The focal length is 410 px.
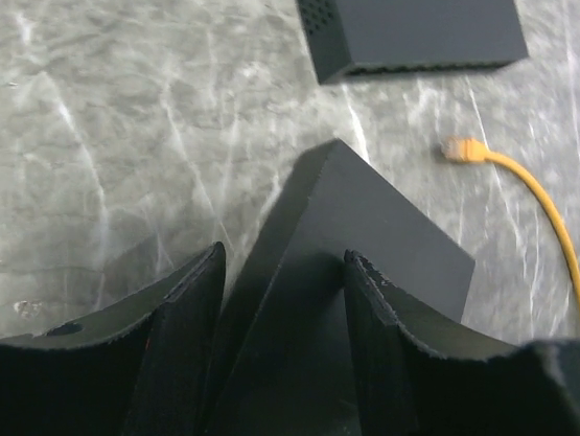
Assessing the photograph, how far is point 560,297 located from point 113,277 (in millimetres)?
295

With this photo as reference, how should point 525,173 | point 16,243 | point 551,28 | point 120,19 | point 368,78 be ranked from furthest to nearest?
point 551,28 > point 525,173 > point 368,78 > point 120,19 > point 16,243

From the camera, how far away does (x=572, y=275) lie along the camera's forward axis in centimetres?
29.8

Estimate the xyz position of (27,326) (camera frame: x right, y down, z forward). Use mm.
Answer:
(-77, 32, 122)

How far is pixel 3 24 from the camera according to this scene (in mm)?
127

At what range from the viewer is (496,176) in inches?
10.31

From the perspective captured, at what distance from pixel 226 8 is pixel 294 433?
16.6 centimetres

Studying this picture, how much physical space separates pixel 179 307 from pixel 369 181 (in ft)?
0.317

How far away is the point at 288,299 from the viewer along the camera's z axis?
0.461 ft

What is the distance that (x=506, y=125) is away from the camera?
276mm

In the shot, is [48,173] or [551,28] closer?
[48,173]

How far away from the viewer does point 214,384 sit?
13.0 centimetres

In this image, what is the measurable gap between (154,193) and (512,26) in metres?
0.240

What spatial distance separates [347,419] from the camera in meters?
0.151

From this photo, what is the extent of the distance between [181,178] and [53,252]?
1.89 inches

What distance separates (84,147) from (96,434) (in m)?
0.099

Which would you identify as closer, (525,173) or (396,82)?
(396,82)

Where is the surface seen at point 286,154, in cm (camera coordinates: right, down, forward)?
(-0.1, -2.8, 17.7)

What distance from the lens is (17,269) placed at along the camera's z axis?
0.122 meters

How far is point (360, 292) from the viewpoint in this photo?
0.113 meters

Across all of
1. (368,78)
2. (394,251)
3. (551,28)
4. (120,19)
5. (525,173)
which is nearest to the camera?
(120,19)

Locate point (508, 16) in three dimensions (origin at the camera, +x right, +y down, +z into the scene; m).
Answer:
(0.136, -0.126, 0.247)

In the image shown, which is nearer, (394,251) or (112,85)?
(112,85)
